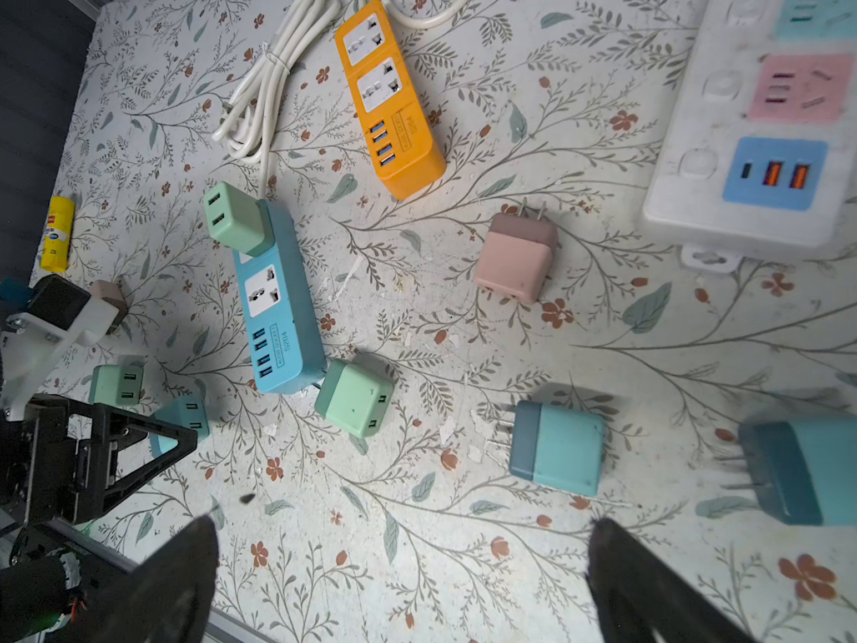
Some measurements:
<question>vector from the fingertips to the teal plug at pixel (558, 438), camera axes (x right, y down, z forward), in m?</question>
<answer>[0.085, 0.008, 0.110]</answer>
